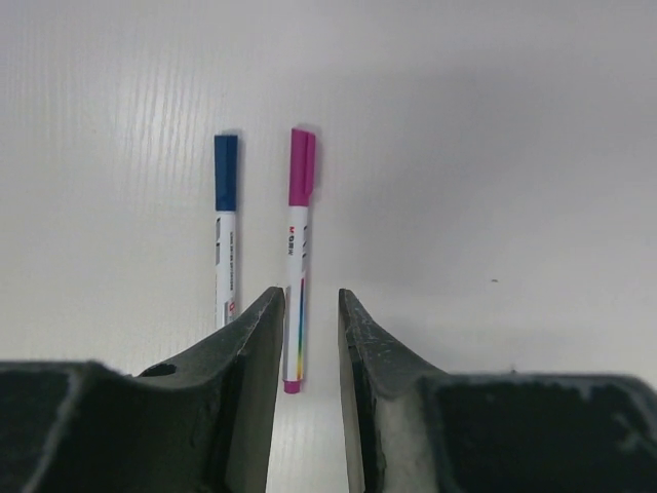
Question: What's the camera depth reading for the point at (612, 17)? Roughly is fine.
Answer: 22 cm

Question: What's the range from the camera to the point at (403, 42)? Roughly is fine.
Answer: 22 cm

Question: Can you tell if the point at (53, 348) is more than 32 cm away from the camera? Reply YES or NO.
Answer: NO

